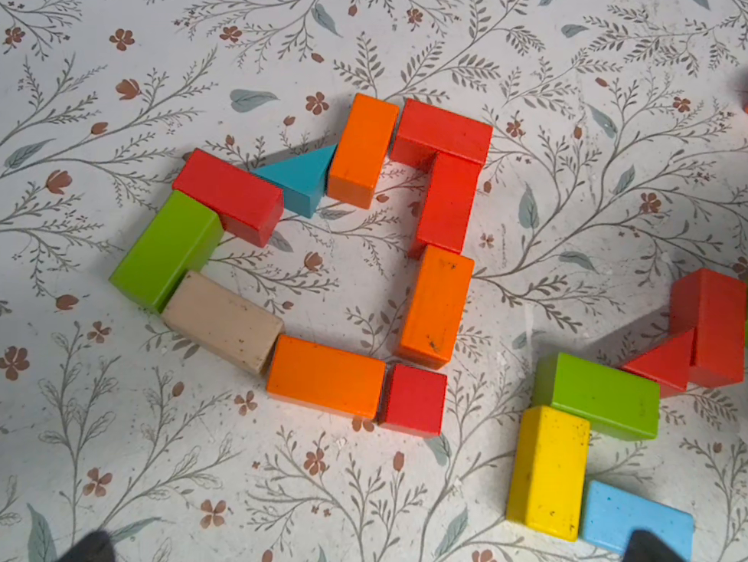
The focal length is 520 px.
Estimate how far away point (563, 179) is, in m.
0.360
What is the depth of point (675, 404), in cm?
31.6
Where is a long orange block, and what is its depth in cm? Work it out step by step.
Pixel: (364, 144)
Endpoints: (345, 201), (378, 99)
Size in the image = sqrt((378 - 345)^2 + (201 - 99)^2) = 107 px
Real size: about 6.5 cm
Distance = focal length * real size / size in the image = 520 * 6.5 / 107 = 31.6 cm
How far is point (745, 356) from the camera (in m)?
0.300
